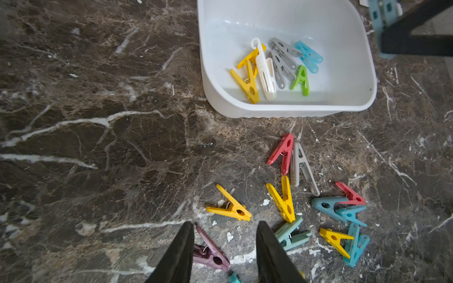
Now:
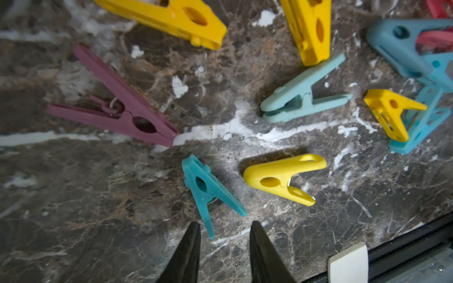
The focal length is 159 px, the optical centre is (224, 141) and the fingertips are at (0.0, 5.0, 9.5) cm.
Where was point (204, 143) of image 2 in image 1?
[239, 265]
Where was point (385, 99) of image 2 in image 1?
[328, 236]
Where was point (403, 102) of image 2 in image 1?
[339, 236]
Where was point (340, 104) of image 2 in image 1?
[305, 241]
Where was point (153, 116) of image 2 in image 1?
[220, 255]
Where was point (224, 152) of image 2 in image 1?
[249, 271]
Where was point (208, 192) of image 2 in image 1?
out of view
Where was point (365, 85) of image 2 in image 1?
[317, 225]
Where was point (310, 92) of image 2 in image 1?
[289, 237]
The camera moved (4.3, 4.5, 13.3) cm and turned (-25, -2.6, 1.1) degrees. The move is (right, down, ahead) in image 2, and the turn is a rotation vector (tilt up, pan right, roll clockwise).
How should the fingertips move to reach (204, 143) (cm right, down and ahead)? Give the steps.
Same point in image 1: (239, 265)
Lens distortion: small
Corrected for the turn = (239, 265) rotated by (25, 2.6, -1.1) degrees = (244, 178)
Disparity in x = 244 − 204 = 40 px
Pixels from centre = 244 − 224 = 20 px
Depth = (focal length × move right − pixels from centre × move ahead) ÷ disparity = (159 × 4.3 − 20 × 13.3) ÷ 40 = (683.7 − 266) ÷ 40 = 417.7 ÷ 40 = 10.4 cm
Right of the camera = (x − centre x) × depth ÷ focal length = (204 − 224) × 10.4 ÷ 159 = -1.3 cm
Down from the camera = (y − centre y) × depth ÷ focal length = (143 − 141) × 10.4 ÷ 159 = 0.1 cm
From the fingertips = (right, down, depth) − fingertips = (-1.3, 0.1, 10.4) − (0.0, 5.0, 9.5) = (-1.3, -4.9, 0.9) cm
Is that point where the fingertips would close? no
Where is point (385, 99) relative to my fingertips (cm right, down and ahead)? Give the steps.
Same point in image 1: (328, 236)
Lens distortion: small
Corrected for the turn = (328, 236) rotated by (25, 2.6, -1.1) degrees = (324, 157)
Disparity in x = 324 − 385 = -61 px
Pixels from centre = 324 − 224 = 100 px
Depth = (focal length × move right − pixels from centre × move ahead) ÷ disparity = (159 × 4.3 − 100 × 13.3) ÷ (-61) = (683.7 − 1330) ÷ (-61) = -646.3 ÷ (-61) = 10.6 cm
Right of the camera ≈ 10.8 cm
Down from the camera ≈ -2.6 cm
From the fingertips = (right, down, depth) − fingertips = (10.8, -2.6, 10.6) − (0.0, 5.0, 9.5) = (10.8, -7.6, 1.1) cm
Is that point where the fingertips would close? no
